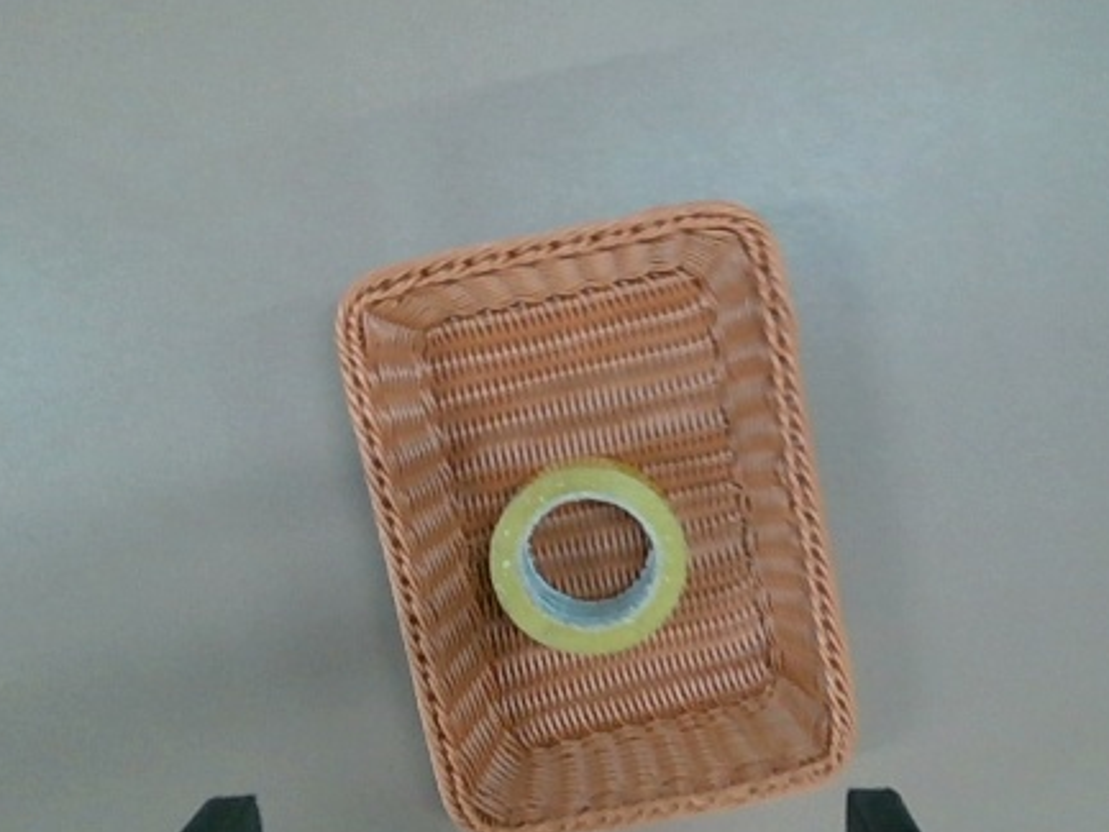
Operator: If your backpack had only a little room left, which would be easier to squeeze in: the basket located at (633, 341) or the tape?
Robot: the tape
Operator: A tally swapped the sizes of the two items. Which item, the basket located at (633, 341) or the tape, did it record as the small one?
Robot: the basket
